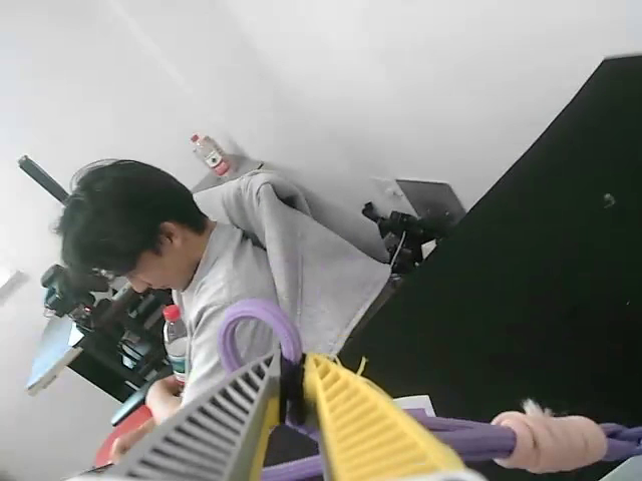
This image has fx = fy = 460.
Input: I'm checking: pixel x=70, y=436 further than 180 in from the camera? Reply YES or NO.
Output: NO
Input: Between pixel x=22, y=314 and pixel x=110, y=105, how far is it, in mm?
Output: 1108 mm
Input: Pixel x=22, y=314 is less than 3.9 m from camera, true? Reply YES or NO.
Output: YES
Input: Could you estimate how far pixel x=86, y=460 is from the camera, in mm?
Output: 2525 mm
